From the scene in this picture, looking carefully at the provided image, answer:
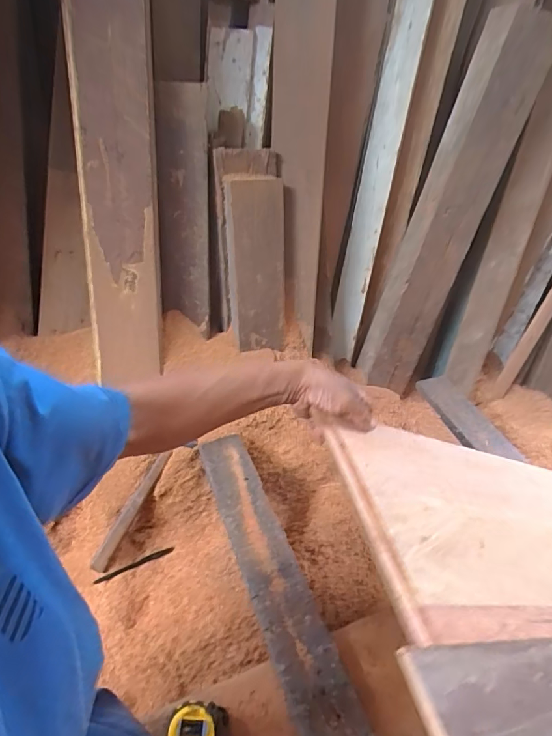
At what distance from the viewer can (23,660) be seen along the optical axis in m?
0.295

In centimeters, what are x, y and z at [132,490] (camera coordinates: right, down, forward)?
(-27.3, 23.3, 84.7)

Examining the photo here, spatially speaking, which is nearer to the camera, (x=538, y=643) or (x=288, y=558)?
(x=538, y=643)

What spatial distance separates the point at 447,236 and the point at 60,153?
2.645 feet

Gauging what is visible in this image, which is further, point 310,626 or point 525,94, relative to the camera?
point 525,94

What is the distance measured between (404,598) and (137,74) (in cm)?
81.4

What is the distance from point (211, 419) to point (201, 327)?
457 millimetres

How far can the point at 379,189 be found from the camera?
105.8 cm

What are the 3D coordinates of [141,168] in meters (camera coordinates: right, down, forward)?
(-0.230, -0.341, 0.762)

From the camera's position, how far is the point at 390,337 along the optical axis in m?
1.167

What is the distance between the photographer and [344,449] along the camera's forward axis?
528 millimetres

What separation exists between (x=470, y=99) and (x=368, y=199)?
0.289 metres

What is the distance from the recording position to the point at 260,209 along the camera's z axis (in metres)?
0.895

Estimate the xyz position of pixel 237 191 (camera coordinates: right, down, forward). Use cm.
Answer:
(-7.3, -33.9, 85.5)

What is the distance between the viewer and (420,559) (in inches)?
17.30

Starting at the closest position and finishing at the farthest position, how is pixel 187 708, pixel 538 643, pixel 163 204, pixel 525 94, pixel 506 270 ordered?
1. pixel 538 643
2. pixel 187 708
3. pixel 163 204
4. pixel 525 94
5. pixel 506 270

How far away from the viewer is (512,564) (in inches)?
20.52

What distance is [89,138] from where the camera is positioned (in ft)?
2.363

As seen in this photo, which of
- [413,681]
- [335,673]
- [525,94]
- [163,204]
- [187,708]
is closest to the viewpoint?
[413,681]

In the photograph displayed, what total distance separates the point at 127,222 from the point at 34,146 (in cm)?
20.9

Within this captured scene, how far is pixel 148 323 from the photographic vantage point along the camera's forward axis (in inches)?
34.02

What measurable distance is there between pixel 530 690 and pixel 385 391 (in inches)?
34.24

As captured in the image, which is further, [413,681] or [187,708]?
[187,708]
